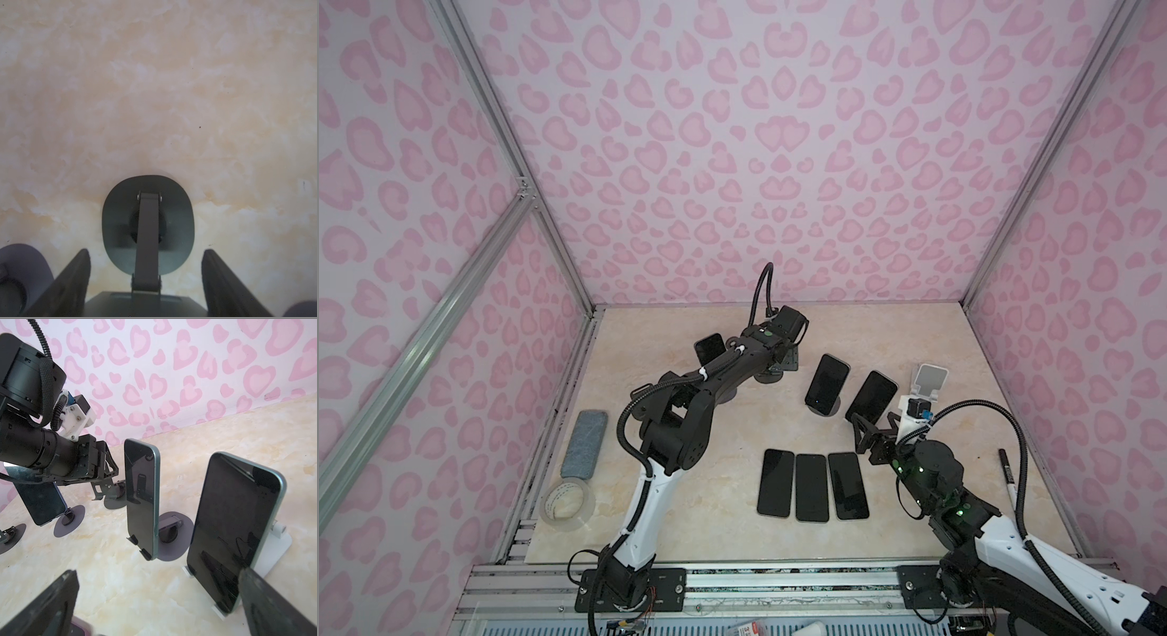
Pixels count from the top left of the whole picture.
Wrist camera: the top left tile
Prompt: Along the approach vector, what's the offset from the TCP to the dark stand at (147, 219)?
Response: Estimated 3.8 cm.

